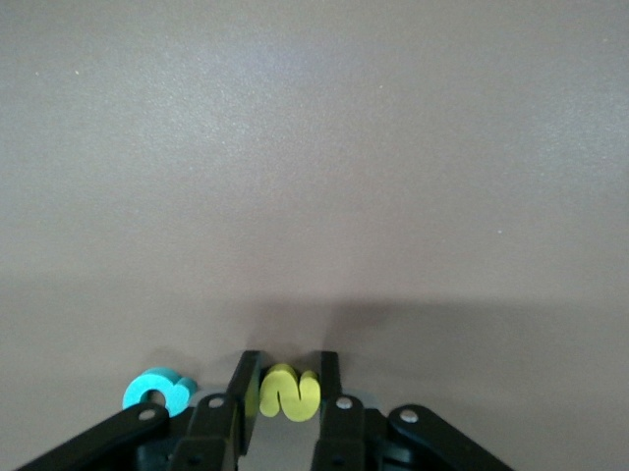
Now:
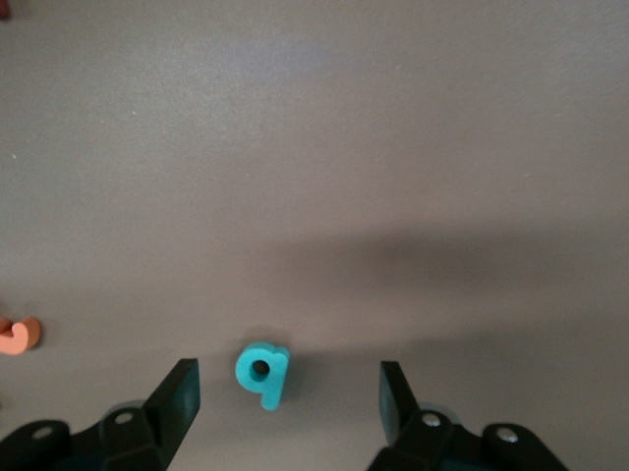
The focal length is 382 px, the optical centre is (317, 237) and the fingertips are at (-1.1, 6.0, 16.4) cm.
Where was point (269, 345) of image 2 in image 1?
[172, 373]
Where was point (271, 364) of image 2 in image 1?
[168, 396]
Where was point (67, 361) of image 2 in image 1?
out of view
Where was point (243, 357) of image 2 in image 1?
[137, 382]
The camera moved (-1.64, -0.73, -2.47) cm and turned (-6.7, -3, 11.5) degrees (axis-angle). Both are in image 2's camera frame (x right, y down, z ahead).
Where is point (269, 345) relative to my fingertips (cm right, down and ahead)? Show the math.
Same point in image 1: (172, 373)
Lens distortion: small
Without the rotation = (172, 373) rotated by (6.7, 3, -11.5) degrees = (223, 345)
Shift in x = 223 - 269 = -46 px
Pixels from centre = 223 - 317 = -94 px
Depth = (focal length × move right - pixels from centre × move ahead) / shift = (382 × (-1.64) - (-94) × (-2.47)) / (-46) = (-626.48 - 232.18) / (-46) = -858.66 / (-46) = 18.7 cm
Right of the camera = (x - centre x) × depth / focal length = (269 - 317) × 18.7 / 382 = -2.3 cm
Down from the camera = (y - centre y) × depth / focal length = (345 - 237) × 18.7 / 382 = 5.3 cm
Offset = (right, down, depth) - fingertips = (-2.3, 5.3, 18.7) - (-1.1, 6.0, 16.4) = (-1.2, -0.7, 2.3) cm
If I closed now, would that point be between the fingertips? no
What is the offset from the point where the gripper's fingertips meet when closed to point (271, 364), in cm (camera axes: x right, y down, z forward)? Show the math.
Same point in image 1: (168, 396)
Lens distortion: small
Without the rotation = (168, 396) rotated by (6.7, 3, -11.5) degrees = (224, 367)
Shift in x = 224 - 271 = -47 px
Pixels from centre = 224 - 317 = -93 px
Depth = (focal length × move right - pixels from centre × move ahead) / shift = (382 × (-1.64) - (-93) × (-2.47)) / (-47) = (-626.48 - 229.71) / (-47) = -856.19 / (-47) = 18.2 cm
Right of the camera = (x - centre x) × depth / focal length = (271 - 317) × 18.2 / 382 = -2.2 cm
Down from the camera = (y - centre y) × depth / focal length = (364 - 237) × 18.2 / 382 = 6.1 cm
Offset = (right, down, depth) - fingertips = (-2.2, 6.1, 18.2) - (-1.1, 6.0, 16.4) = (-1.1, 0.1, 1.8) cm
If I closed now, would that point be between the fingertips? no
